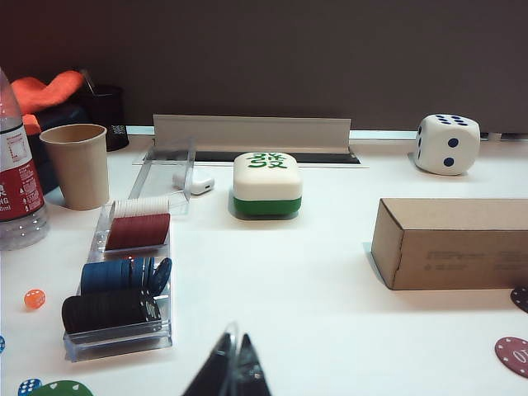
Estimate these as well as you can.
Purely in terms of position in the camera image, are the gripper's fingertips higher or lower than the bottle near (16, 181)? lower
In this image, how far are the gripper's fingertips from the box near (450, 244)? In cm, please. 30.0 cm
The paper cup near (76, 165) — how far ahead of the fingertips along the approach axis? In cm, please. 34.6 cm
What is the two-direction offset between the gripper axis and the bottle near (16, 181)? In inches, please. 9.7 in left / 3.4 in down
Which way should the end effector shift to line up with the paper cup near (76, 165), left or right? left
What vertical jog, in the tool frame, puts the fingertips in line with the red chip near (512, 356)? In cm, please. 17.0 cm down
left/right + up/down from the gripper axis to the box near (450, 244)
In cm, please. 16.9 cm right / 12.2 cm down
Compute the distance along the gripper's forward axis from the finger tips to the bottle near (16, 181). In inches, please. 10.6 in
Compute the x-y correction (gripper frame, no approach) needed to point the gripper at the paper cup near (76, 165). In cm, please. 22.6 cm left / 10.3 cm down
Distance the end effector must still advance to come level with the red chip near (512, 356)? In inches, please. 5.3 in
